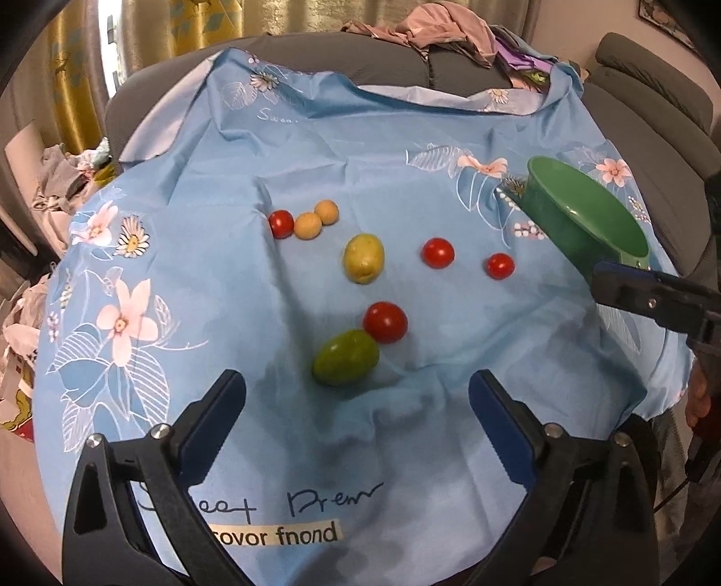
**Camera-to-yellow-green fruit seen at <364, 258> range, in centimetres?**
about 22 cm

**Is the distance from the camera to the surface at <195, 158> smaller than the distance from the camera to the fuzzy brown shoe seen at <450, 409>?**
I don't see the fuzzy brown shoe anywhere in the frame.

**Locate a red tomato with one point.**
<385, 321>

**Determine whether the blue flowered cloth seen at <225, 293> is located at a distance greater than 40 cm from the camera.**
no

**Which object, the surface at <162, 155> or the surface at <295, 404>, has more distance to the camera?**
the surface at <162, 155>

